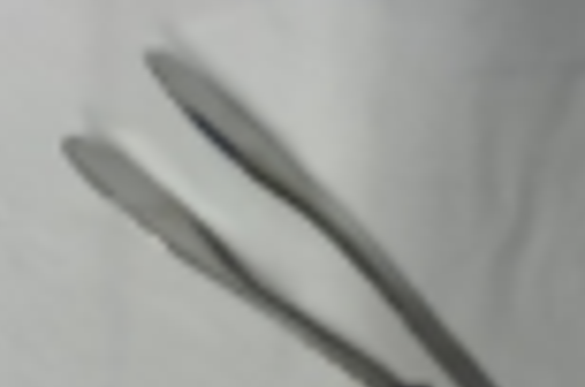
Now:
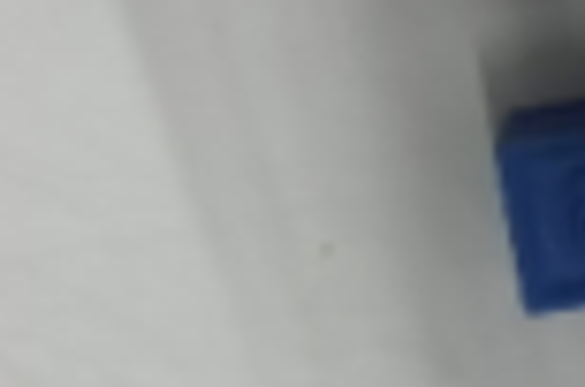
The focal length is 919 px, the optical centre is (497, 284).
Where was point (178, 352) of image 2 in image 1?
out of view
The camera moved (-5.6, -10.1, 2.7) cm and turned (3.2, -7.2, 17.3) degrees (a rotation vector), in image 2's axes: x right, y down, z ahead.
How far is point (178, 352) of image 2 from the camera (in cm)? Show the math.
Match in image 1: out of view, so can't triangulate
Depth ≈ 34.8 cm
